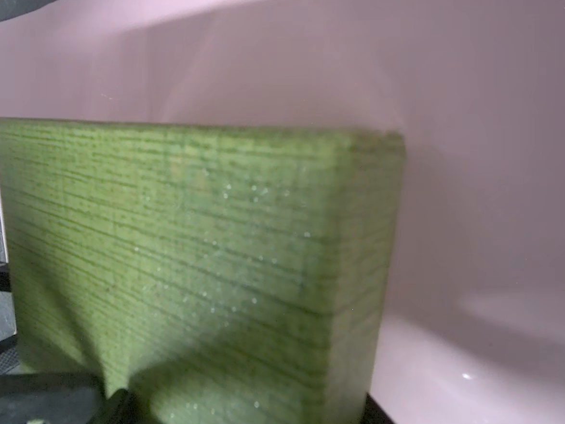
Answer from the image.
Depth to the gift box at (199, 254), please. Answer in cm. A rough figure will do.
About 7 cm.
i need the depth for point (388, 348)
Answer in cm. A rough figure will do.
Roughly 13 cm.
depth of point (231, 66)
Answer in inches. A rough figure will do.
Approximately 6 in.
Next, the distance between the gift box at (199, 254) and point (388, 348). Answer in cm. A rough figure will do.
approx 9 cm
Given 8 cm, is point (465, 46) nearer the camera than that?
No.
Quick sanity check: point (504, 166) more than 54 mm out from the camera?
Yes.
